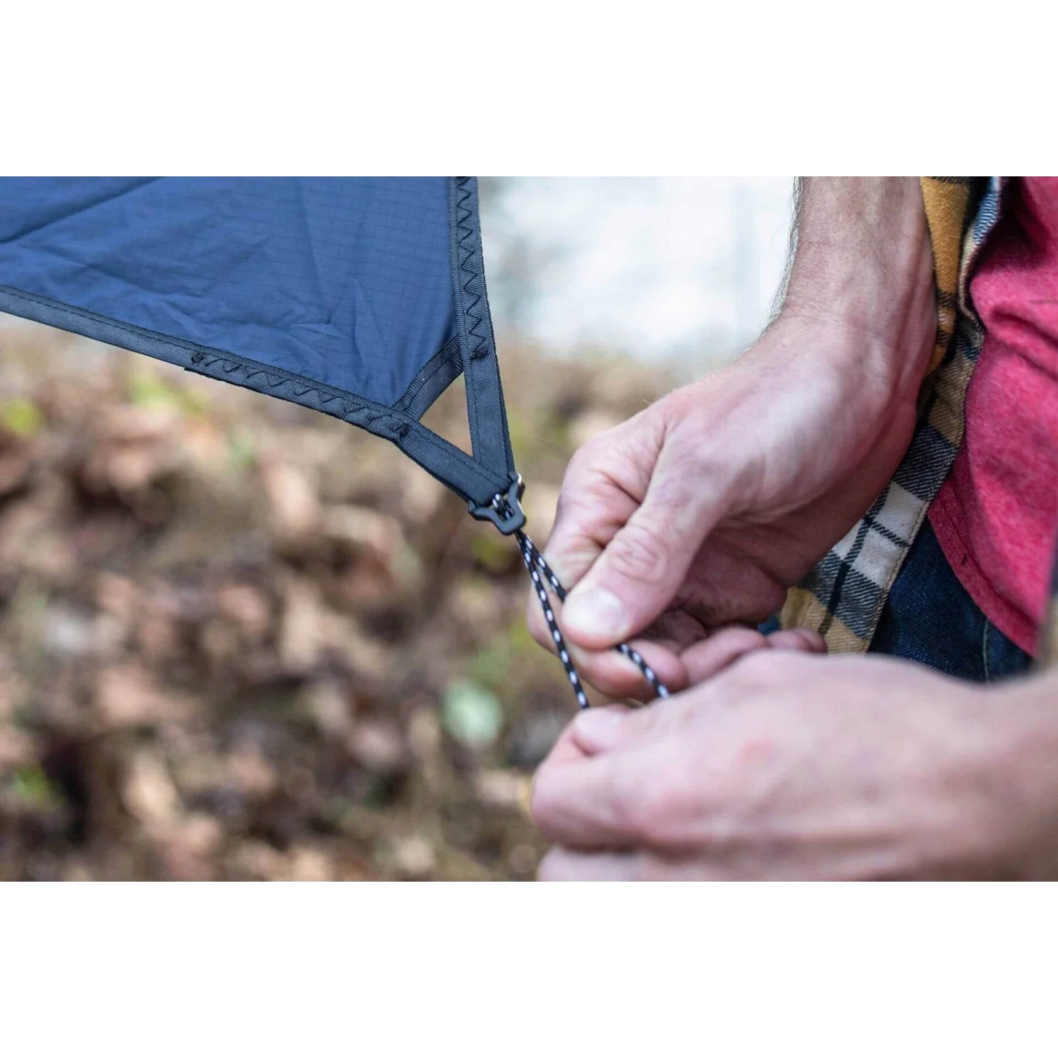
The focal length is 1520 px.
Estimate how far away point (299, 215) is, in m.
0.507
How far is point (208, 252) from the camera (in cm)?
49.8
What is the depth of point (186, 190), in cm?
50.8
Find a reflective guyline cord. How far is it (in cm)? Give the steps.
Location: (546, 580)
Opposite edges: (493, 497), (658, 696)
Span in pixels = sqrt((658 - 493)**2 + (696 - 497)**2) = 259 px
True span ~ 8.0 cm
Depth = focal length * true span / span in pixels = 1520 * 8.0 / 259 = 46.9 cm
